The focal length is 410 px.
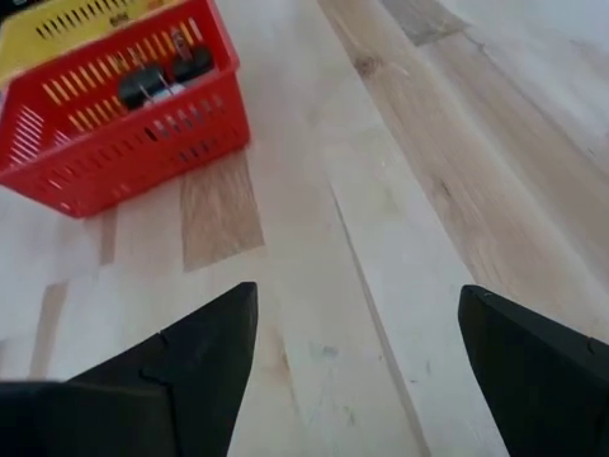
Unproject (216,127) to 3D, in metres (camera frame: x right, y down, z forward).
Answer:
(-0.051, -0.059, 0.244)

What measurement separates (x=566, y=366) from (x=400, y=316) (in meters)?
0.112

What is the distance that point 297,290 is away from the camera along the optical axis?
0.648 ft

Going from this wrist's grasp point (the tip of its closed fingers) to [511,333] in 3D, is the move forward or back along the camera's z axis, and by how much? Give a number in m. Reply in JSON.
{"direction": "back", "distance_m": 0.029}

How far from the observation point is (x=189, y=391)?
6.6 cm

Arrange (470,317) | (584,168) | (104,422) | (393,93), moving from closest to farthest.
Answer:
(104,422) → (470,317) → (584,168) → (393,93)

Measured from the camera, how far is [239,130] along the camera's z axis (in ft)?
0.827

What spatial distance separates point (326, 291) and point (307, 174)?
77 mm

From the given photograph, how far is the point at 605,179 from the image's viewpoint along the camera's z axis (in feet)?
0.601

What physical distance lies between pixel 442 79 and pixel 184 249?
18.6 cm

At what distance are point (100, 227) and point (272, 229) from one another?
0.386 feet

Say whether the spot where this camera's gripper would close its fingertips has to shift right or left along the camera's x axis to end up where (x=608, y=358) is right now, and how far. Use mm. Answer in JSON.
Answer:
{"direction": "right", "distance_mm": 34}

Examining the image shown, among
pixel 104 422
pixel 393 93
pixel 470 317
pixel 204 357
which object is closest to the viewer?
pixel 104 422

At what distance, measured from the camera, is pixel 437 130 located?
231 millimetres

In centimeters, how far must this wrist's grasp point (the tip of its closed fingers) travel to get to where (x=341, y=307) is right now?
7.9

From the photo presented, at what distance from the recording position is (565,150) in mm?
198

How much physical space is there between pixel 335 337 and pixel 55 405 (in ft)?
0.486

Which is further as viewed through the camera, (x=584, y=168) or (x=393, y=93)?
(x=393, y=93)

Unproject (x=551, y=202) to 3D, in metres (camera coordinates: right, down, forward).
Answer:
(0.114, -0.012, 0.185)

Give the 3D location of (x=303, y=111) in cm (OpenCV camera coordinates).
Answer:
(0.0, -7.8, 27.4)

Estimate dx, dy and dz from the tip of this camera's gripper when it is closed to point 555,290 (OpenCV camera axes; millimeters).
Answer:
(87, 6, 54)

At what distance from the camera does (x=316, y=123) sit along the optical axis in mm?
263

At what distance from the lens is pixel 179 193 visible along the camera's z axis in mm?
261

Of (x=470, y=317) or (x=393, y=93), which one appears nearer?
(x=470, y=317)

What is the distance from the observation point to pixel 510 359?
0.264 feet

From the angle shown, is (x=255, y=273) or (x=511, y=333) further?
(x=255, y=273)

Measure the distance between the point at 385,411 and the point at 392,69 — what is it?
213 millimetres
